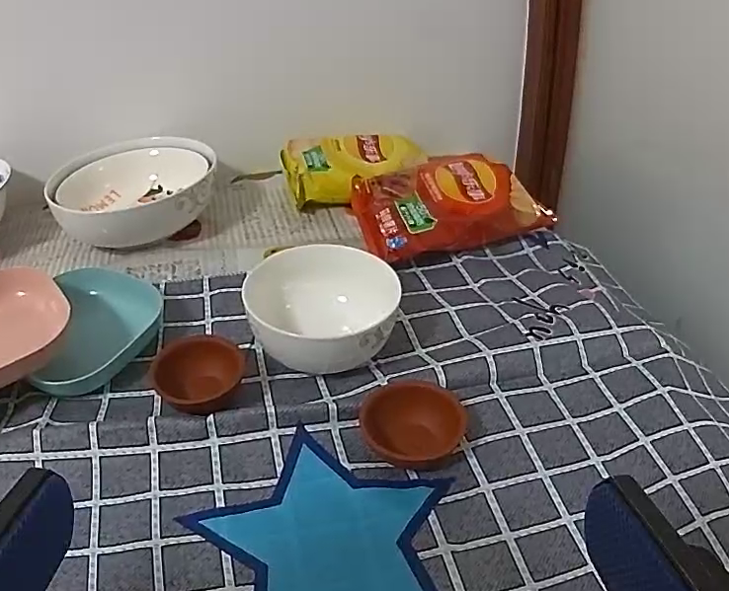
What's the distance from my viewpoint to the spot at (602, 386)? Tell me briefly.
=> From where the picture was taken, the spot at (602, 386) is about 18in away.
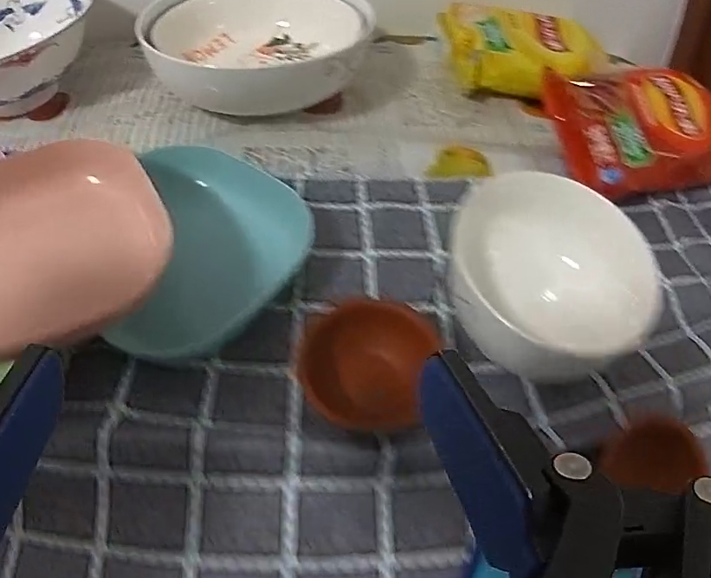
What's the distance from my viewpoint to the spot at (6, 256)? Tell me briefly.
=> From where the picture was taken, the spot at (6, 256) is about 10in away.
